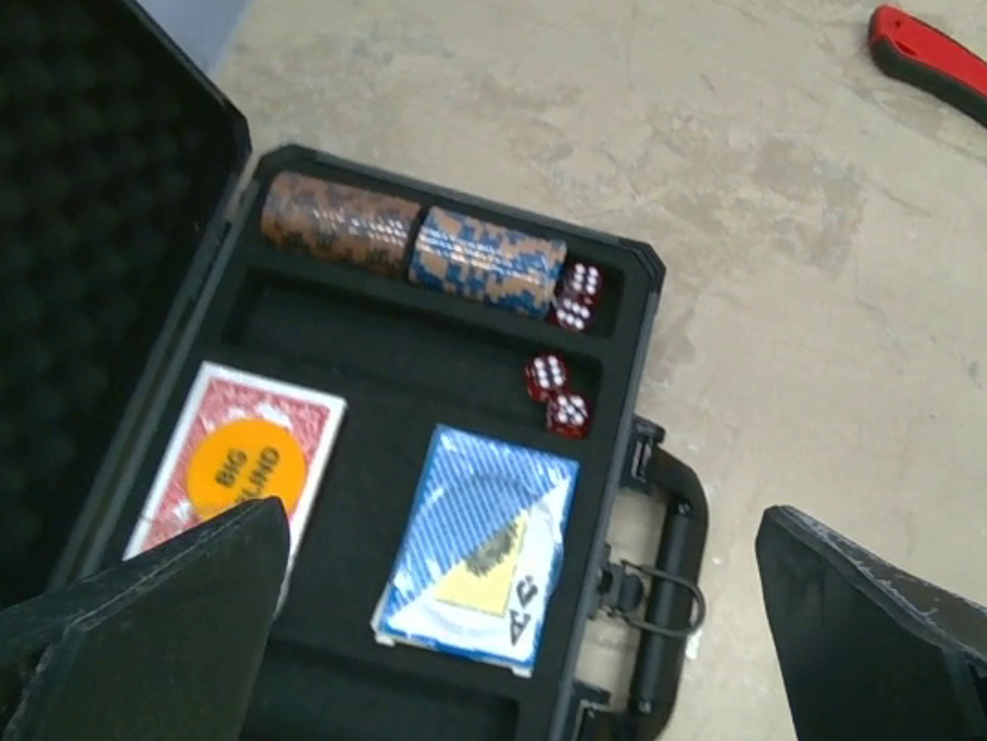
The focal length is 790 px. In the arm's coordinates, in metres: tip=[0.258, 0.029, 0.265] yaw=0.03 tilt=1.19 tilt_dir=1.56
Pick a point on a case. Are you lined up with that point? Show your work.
Case: pixel (28, 261)
Spot straight below the gripper: (485, 599)
Error right in the picture ≈ -0.185 m
Error up in the picture ≈ 0.122 m
Picture right, in the arm's axes = (cos(yaw), sin(yaw)) = (cos(0.03), sin(0.03)) = (1.000, 0.030)
Picture up, in the arm's axes = (-sin(yaw), cos(yaw)) = (-0.030, 1.000)
Move = error right × picture right + error up × picture up = -0.185 × (1.000, 0.030) + 0.122 × (-0.030, 1.000) = (-0.189, 0.116) m
Goal = tip + move = (0.258, 0.029) + (-0.189, 0.116) = (0.069, 0.145) m
Length of the move = √((-0.189)² + 0.116²) = 0.222 m
Lined up (within 0.02 m)? 0.222 ≥ 0.02, so no
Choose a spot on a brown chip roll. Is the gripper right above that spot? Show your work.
Brown chip roll: pixel (342, 224)
Spot straight below the gripper: (485, 599)
Error right in the picture ≈ -0.073 m
Error up in the picture ≈ 0.167 m
Picture right, in the arm's axes = (cos(yaw), sin(yaw)) = (cos(0.03), sin(0.03)) = (1.000, 0.030)
Picture up, in the arm's axes = (-sin(yaw), cos(yaw)) = (-0.030, 1.000)
Move = error right × picture right + error up × picture up = -0.073 × (1.000, 0.030) + 0.167 × (-0.030, 1.000) = (-0.078, 0.165) m
Goal = tip + move = (0.258, 0.029) + (-0.078, 0.165) = (0.180, 0.194) m
Length of the move = √((-0.078)² + 0.165²) = 0.183 m
Lined up (within 0.02 m)? 0.183 ≥ 0.02, so no
